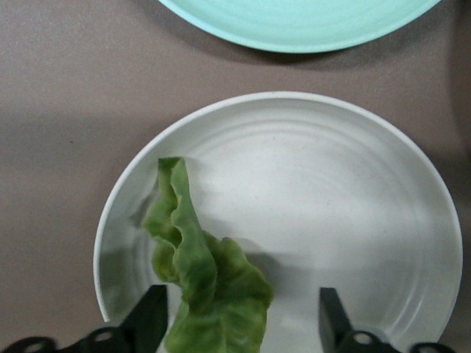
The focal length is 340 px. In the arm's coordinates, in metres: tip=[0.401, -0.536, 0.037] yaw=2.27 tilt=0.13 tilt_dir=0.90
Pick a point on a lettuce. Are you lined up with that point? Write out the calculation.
Lettuce: pixel (205, 293)
Spot straight below the gripper: (243, 310)
Offset right in the picture ≈ -0.017 m
Offset up in the picture ≈ 0.014 m
Picture right, in the arm's axes = (cos(yaw), sin(yaw)) = (cos(2.27), sin(2.27)) = (-0.644, 0.765)
Picture up, in the arm's axes = (-sin(yaw), cos(yaw)) = (-0.765, -0.644)
Move = offset right × picture right + offset up × picture up = -0.017 × (-0.644, 0.765) + 0.014 × (-0.765, -0.644) = (0.000, -0.022) m
Target = tip + move = (0.401, -0.536) + (0.000, -0.022) = (0.401, -0.558) m
Distance to move = √(0.000² + (-0.022)²) = 0.022 m
Lined up (within 0.02 m)? 0.022 ≥ 0.02, so no
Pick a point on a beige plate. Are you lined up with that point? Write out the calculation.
Beige plate: pixel (350, 196)
Spot straight below the gripper: (243, 310)
Offset right in the picture ≈ 0.060 m
Offset up in the picture ≈ 0.046 m
Picture right, in the arm's axes = (cos(yaw), sin(yaw)) = (cos(2.27), sin(2.27)) = (-0.644, 0.765)
Picture up, in the arm's axes = (-sin(yaw), cos(yaw)) = (-0.765, -0.644)
Move = offset right × picture right + offset up × picture up = 0.060 × (-0.644, 0.765) + 0.046 × (-0.765, -0.644) = (-0.074, 0.016) m
Target = tip + move = (0.401, -0.536) + (-0.074, 0.016) = (0.327, -0.520) m
Distance to move = √((-0.074)² + 0.016²) = 0.076 m
Lined up (within 0.02 m)? 0.076 ≥ 0.02, so no
